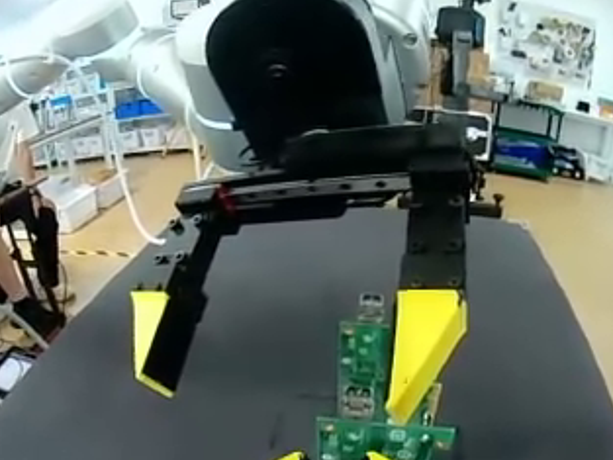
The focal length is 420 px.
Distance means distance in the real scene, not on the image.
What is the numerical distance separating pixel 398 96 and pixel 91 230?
3.050 metres

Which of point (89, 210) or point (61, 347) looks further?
point (89, 210)

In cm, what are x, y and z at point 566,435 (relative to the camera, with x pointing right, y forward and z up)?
(24.2, 29.3, -18.4)

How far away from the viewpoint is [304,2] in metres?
0.136

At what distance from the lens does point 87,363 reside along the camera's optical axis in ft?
1.391

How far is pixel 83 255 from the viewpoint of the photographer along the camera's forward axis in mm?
2413

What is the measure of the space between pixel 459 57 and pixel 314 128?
95.33 inches

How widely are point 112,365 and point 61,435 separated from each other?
0.109m

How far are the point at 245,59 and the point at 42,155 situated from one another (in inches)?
215.29

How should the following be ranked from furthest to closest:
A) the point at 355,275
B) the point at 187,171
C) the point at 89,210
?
the point at 187,171, the point at 89,210, the point at 355,275

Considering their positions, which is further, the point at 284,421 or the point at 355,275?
the point at 355,275

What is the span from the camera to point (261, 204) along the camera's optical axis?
0.195 metres

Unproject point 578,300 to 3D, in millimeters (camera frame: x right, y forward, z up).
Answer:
(1311, 1670, -293)

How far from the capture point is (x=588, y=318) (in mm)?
1539

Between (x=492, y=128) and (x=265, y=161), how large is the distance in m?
3.599

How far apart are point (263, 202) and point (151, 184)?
3.527 meters

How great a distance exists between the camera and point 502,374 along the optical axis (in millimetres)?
379

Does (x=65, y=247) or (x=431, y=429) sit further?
(x=65, y=247)

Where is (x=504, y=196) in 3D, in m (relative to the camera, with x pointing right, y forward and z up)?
(1.466, 2.865, 0.296)

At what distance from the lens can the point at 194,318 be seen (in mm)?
165

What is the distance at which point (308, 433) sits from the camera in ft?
1.087

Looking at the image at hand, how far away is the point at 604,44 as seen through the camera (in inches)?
120.94

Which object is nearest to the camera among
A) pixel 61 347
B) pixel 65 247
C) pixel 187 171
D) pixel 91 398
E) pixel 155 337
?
pixel 155 337
